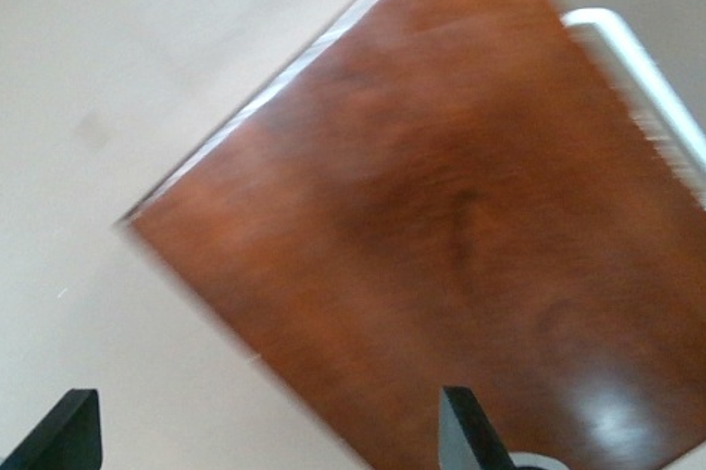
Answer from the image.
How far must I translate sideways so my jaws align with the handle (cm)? Just about 19.2 cm right.
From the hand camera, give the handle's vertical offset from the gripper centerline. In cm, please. It's 15.0 cm up.
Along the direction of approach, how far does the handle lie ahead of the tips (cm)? Close to 20.4 cm.
